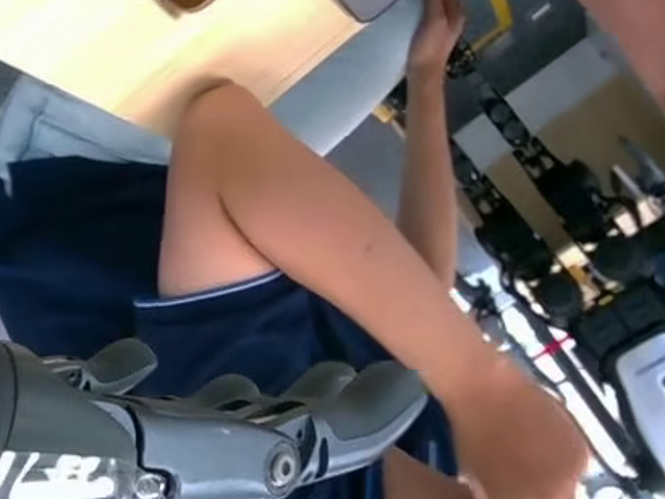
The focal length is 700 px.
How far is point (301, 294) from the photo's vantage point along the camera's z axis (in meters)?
0.557

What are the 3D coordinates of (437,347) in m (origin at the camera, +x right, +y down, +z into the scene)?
(0.078, 0.075, 0.564)

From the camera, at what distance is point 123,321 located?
2.388 ft

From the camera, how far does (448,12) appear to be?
111.9 cm

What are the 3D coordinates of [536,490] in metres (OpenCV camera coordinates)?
(0.148, 0.178, 0.552)

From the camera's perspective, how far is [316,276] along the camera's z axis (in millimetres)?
533

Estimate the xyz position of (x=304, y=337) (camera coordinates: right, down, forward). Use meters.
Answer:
(-0.024, 0.069, 0.558)

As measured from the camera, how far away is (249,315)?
525 millimetres

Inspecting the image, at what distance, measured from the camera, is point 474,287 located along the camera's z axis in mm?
2680

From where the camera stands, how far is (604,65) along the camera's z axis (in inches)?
164.50

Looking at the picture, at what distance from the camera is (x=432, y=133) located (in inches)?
39.88

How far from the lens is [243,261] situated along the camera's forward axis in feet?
1.715
